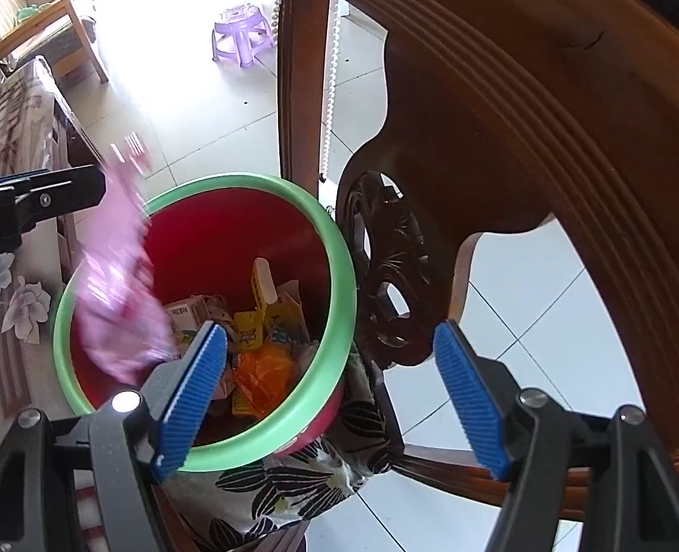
Q: closer to camera: the point at (51, 367) or the point at (534, 239)? Reply in plain English.
A: Looks like the point at (51, 367).
Q: The point at (48, 383) is how far from the camera? Use centimeters. Reply in plain English.
A: Around 20.6 centimetres.
Q: How far from the point at (182, 21) is the orange wrapper @ (268, 374)? Use centimeters. Reply in plain English.
A: Estimated: 239.0 centimetres.
